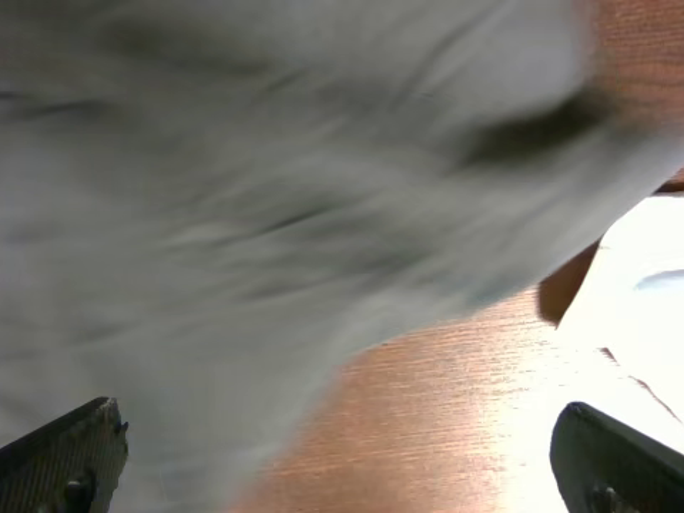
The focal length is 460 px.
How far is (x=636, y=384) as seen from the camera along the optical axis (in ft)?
0.858

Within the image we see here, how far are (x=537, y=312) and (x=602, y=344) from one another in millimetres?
37

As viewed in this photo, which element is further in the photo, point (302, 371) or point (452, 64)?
point (302, 371)

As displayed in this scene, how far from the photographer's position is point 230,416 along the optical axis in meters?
0.272

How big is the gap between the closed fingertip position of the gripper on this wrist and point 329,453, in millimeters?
198

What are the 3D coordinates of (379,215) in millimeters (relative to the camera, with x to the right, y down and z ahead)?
(20, -22, 251)

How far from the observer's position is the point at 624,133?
0.240 metres

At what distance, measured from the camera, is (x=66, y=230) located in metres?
0.257

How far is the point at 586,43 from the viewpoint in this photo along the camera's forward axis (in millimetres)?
234

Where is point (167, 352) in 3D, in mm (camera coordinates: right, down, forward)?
(-102, 56, 268)

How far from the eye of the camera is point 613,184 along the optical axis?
0.245m

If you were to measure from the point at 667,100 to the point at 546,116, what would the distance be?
2.44 inches

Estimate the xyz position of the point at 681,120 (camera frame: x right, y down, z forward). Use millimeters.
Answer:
(176, -70, 239)

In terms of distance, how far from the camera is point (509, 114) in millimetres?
241

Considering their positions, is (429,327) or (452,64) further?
(429,327)

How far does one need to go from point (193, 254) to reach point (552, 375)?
0.701ft

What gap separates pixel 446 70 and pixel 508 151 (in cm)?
5.3

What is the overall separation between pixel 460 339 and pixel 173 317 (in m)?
0.164

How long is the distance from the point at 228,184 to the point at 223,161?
0.49 inches

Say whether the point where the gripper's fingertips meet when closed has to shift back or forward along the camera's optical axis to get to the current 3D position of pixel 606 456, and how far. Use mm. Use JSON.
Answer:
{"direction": "back", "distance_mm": 17}

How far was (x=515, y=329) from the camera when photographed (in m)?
0.259

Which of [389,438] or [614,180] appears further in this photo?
[389,438]

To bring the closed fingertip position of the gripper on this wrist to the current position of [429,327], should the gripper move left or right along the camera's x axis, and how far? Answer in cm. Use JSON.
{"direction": "right", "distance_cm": 5.0}

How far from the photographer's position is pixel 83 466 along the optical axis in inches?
3.14

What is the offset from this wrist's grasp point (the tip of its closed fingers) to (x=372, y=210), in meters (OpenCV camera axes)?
(0.018, -0.059, 0.155)
